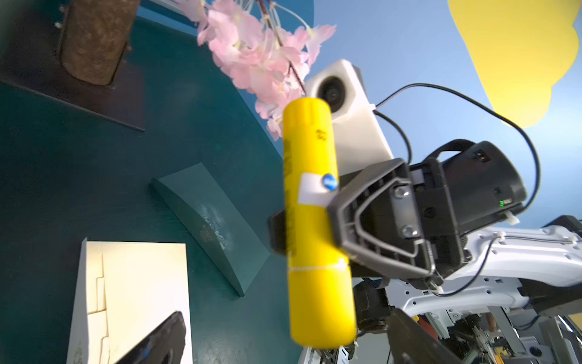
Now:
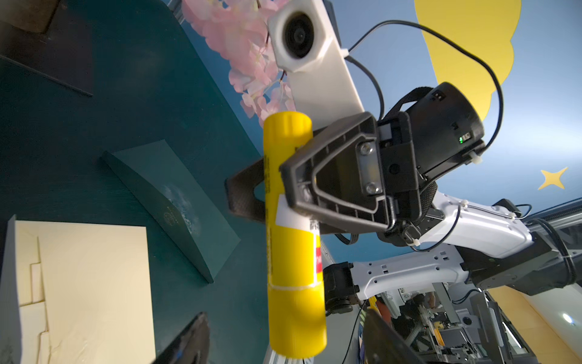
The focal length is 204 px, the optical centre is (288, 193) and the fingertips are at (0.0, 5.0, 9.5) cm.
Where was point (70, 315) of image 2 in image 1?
[125, 322]
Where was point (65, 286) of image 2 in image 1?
[121, 297]
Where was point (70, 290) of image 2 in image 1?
[125, 301]
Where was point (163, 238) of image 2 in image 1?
[199, 253]
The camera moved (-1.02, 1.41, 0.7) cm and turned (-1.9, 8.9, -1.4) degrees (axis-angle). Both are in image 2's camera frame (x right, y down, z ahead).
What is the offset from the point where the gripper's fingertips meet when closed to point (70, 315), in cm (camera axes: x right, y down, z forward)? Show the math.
In image 1: (125, 322)
Lens distortion: small, but non-square pixels can throw off triangulation
Depth by eye ≈ 18.3 cm
Right of the camera ≈ -19.7 cm
Down from the camera ≈ 10.2 cm
From the fingertips = (right, down, depth) - fingertips = (-19.7, 10.2, 18.3) - (0.0, 5.0, 9.5) = (-19.7, 5.2, 8.8) cm
Between the fingers? no
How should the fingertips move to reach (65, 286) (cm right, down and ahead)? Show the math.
In image 1: (121, 297)
Lens distortion: small, but non-square pixels can throw off triangulation
Depth by eye ≈ 18.7 cm
Right of the camera ≈ -20.6 cm
Down from the camera ≈ 8.0 cm
From the fingertips = (right, down, depth) - fingertips = (-20.6, 8.0, 18.7) - (0.0, 5.0, 9.5) = (-20.6, 3.0, 9.2) cm
Between the fingers? no
